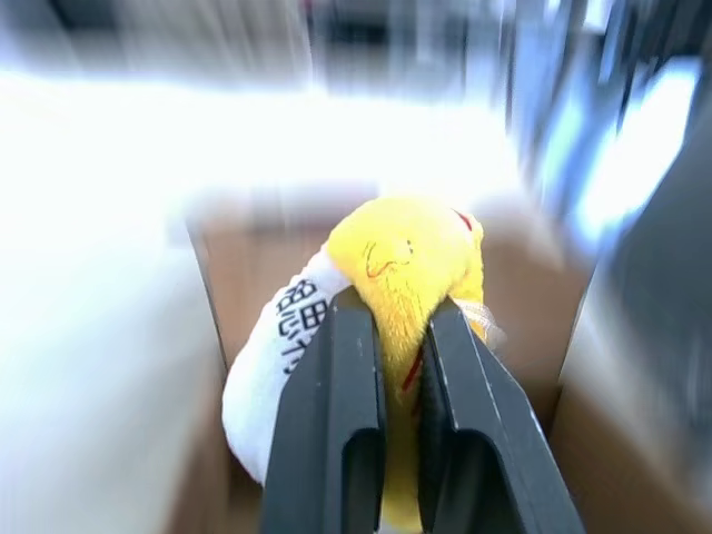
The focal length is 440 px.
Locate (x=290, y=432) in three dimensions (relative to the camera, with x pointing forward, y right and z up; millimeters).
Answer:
(62, -8, -23)

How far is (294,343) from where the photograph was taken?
0.335 ft

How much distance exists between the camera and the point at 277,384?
101mm

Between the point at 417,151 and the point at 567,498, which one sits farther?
the point at 417,151

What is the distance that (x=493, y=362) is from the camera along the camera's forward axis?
0.225 ft

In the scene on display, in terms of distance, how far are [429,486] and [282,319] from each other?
0.182 feet

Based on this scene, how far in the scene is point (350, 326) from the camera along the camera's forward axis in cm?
7.3

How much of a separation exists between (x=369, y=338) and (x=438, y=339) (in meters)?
0.011

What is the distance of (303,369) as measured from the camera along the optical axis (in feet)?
0.226

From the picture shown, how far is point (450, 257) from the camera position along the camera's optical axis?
0.086 metres

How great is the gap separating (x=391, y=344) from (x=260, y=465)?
0.159 feet

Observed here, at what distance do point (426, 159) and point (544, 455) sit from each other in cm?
41.6

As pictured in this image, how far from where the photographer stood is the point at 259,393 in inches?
4.09

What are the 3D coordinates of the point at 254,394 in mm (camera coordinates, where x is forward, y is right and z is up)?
(106, -23, -30)

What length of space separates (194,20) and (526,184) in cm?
76.9

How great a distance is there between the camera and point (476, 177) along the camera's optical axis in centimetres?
43.2

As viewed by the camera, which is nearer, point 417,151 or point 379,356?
point 379,356

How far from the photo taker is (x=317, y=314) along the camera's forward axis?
0.100 meters

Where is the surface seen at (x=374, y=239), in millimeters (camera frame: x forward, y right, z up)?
(89, 5, 6)
